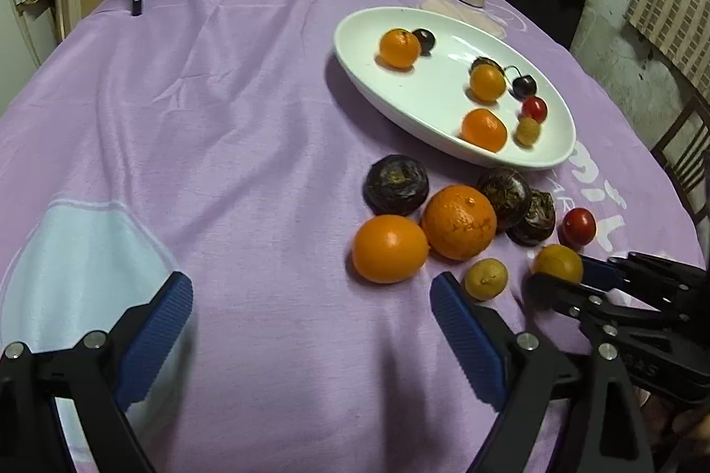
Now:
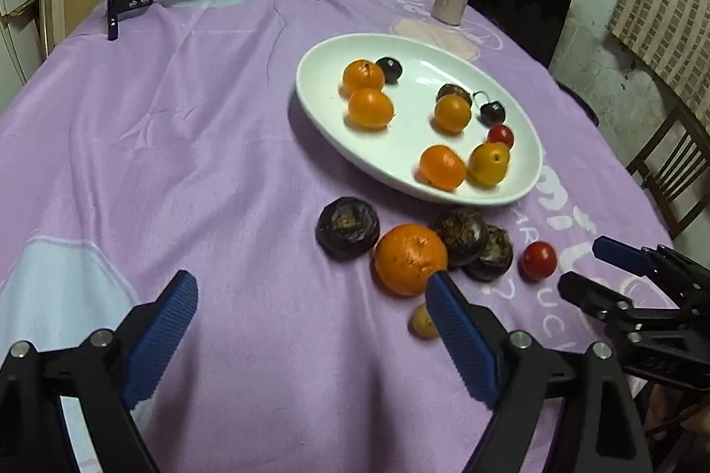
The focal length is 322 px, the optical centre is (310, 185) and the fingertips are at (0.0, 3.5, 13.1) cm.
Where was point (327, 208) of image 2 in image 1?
[375, 166]
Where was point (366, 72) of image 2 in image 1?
[404, 40]
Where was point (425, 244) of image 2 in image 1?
[475, 204]
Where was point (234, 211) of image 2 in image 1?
[278, 168]
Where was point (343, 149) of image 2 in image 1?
[389, 108]
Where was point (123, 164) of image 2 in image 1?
[155, 125]
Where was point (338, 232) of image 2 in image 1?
[388, 187]
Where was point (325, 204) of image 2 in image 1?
[371, 163]
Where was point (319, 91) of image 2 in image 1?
[356, 58]
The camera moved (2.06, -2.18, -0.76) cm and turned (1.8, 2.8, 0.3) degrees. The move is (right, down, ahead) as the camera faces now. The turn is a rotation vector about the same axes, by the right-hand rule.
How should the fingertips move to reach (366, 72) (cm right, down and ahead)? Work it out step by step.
Match in image 1: (404, 40)
Lens distortion: too large to triangulate
Depth by eye ≈ 28.5 cm
Right of the camera ≈ 5.3 cm
Down from the camera ≈ -10.5 cm
From the fingertips = (right, down, depth) - fingertips = (5.3, -10.5, 28.5) - (0.0, 3.5, 13.1) = (5.3, -14.0, 15.4) cm
If I closed now, would that point be between the fingertips? no
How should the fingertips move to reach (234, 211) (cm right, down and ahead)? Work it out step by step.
Match in image 1: (278, 168)
Lens distortion: small
With the camera's turn undone = (278, 168) rotated by (-1.8, -2.8, -0.3) degrees = (262, 178)
Parallax in y = 178 - 211 = -33 px
Pixels from centre = 178 - 185 = -7 px
Depth = (focal length * move down - pixels from centre * move ahead) / parallax = (322 * (-2.18) - (-7) * (-0.76)) / (-33) = (-701.96 - 5.32) / (-33) = -707.28 / (-33) = 21.4 cm
Right of the camera ≈ -5.2 cm
Down from the camera ≈ 1.8 cm
From the fingertips = (right, down, depth) - fingertips = (-5.2, 1.8, 21.4) - (0.0, 3.5, 13.1) = (-5.2, -1.7, 8.3) cm
If I closed now, would that point be between the fingertips? no
